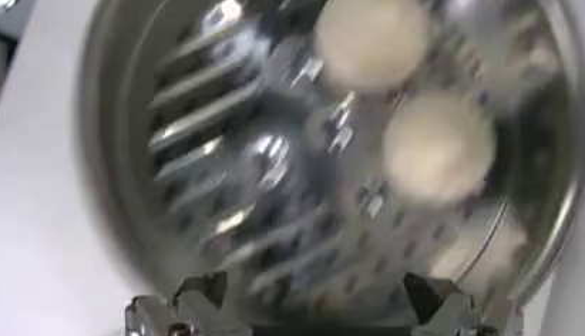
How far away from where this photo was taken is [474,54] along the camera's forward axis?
0.344 m

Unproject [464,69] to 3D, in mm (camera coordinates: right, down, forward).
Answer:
(127, -73, 344)

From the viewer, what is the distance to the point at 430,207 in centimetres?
33.5

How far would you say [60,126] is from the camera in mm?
450

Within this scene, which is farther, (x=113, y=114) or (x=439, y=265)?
(x=439, y=265)

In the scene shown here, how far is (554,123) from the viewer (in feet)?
0.981

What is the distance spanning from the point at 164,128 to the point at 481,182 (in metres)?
0.216

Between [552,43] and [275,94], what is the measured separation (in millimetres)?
179

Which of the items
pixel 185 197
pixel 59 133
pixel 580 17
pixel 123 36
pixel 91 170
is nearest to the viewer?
pixel 91 170

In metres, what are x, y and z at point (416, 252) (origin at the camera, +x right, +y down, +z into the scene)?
(0.089, 0.061, 0.334)

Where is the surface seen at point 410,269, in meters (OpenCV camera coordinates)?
(0.085, 0.073, 0.332)

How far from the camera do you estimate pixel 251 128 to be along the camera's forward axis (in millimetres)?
321

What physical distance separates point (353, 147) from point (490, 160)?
0.091m

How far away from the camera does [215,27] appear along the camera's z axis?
0.322 metres

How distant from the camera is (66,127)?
1.478ft

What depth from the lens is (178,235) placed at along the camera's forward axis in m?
0.310

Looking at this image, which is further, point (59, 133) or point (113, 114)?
point (59, 133)

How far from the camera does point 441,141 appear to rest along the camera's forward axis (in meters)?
0.300

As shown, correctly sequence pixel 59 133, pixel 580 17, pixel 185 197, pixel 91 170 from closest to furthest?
pixel 91 170 → pixel 185 197 → pixel 59 133 → pixel 580 17

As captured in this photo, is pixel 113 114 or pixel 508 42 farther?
pixel 508 42

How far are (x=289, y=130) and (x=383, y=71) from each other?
74 millimetres

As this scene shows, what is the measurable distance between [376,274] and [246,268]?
91 mm

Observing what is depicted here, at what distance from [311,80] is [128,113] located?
4.91 inches
